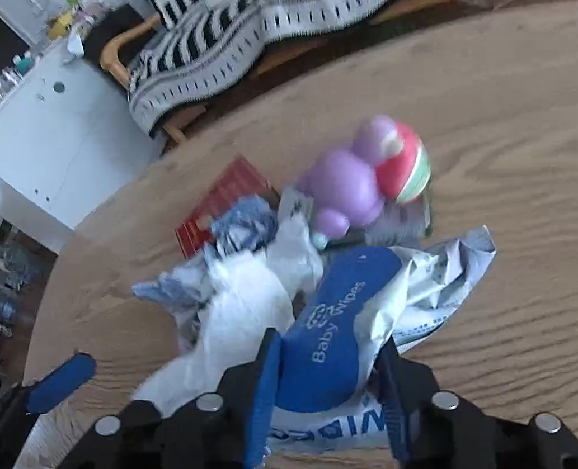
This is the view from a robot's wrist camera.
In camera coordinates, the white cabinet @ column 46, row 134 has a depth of 116.9 cm.
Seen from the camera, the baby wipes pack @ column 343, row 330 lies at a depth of 10.5 cm.
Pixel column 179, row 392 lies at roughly 14.5 cm from the camera.
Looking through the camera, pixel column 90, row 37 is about 126.4 cm away.
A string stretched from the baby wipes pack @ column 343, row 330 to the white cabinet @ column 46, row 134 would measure 158.6 cm.
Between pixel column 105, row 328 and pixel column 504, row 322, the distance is 37.6 cm.
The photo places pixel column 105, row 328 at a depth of 33.7 cm.
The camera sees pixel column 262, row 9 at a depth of 74.4 cm.
